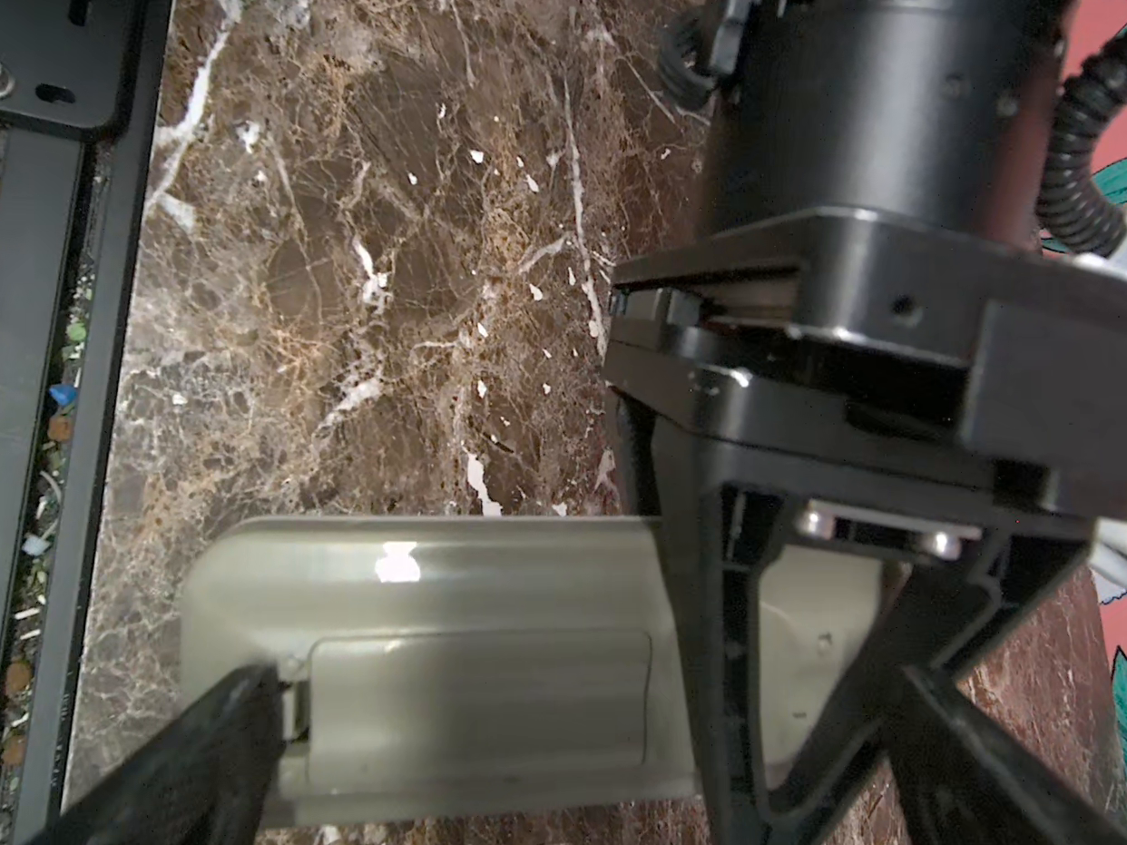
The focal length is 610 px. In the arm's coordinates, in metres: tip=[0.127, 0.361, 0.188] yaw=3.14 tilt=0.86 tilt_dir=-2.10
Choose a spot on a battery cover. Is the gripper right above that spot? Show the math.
Battery cover: pixel (478, 713)
Where the gripper would land: (547, 691)
Error right in the image ≈ -0.010 m
Error up in the image ≈ -0.003 m
Image right, in the arm's axes = (cos(yaw), sin(yaw)) = (cos(3.14), sin(3.14)) = (-1.000, 0.002)
Image up, in the arm's axes = (-sin(yaw), cos(yaw)) = (-0.002, -1.000)
Move = error right × image right + error up × image up = -0.010 × (-1.000, 0.002) + (-0.003) × (-0.002, -1.000) = (0.010, 0.003) m
New position = tip + move = (0.127, 0.361) + (0.010, 0.003) = (0.137, 0.364) m
Length of the move = √(0.010² + 0.003²) = 0.010 m
Lined up (within 0.02 m)? 0.010 < 0.02, so yes
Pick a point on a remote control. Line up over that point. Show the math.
Remote control: pixel (451, 591)
Where the gripper would land: (547, 691)
Error right in the image ≈ -0.016 m
Error up in the image ≈ 0.015 m
Image right, in the arm's axes = (cos(yaw), sin(yaw)) = (cos(3.14), sin(3.14)) = (-1.000, 0.002)
Image up, in the arm's axes = (-sin(yaw), cos(yaw)) = (-0.002, -1.000)
Move = error right × image right + error up × image up = -0.016 × (-1.000, 0.002) + 0.015 × (-0.002, -1.000) = (0.016, -0.015) m
New position = tip + move = (0.127, 0.361) + (0.016, -0.015) = (0.143, 0.346) m
Length of the move = √(0.016² + (-0.015)²) = 0.022 m
Lined up already (within 0.02 m)? 0.022 ≥ 0.02, so no
